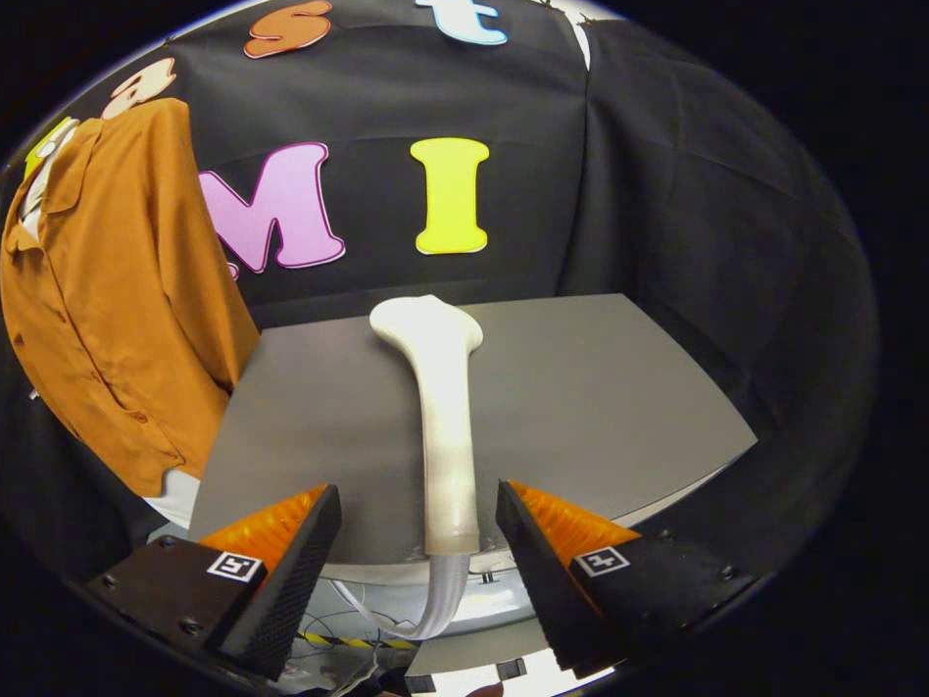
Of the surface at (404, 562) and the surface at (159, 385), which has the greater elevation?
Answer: the surface at (159, 385)
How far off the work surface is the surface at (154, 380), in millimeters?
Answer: about 48 mm
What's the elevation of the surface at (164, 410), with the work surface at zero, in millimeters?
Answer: about 0 mm
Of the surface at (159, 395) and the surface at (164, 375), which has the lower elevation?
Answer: the surface at (159, 395)
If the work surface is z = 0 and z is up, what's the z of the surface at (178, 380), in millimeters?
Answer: about 43 mm
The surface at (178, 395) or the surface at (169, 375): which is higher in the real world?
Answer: the surface at (169, 375)
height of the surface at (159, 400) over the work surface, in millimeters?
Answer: about 19 mm
